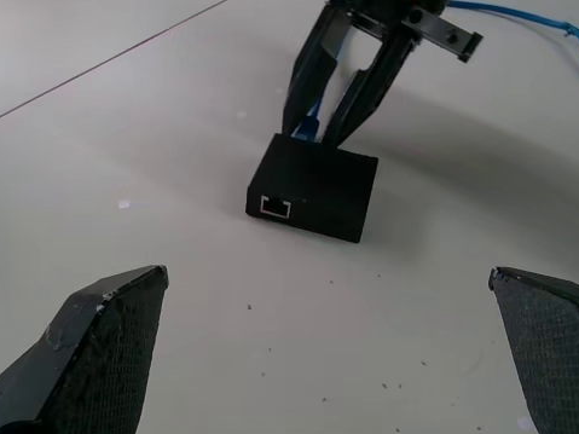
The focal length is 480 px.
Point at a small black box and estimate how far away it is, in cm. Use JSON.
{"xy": [311, 186], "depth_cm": 23.3}
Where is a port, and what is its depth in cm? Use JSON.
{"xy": [273, 206], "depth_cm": 23.1}
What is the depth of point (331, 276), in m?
0.21
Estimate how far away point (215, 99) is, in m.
0.30
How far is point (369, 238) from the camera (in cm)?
23.1
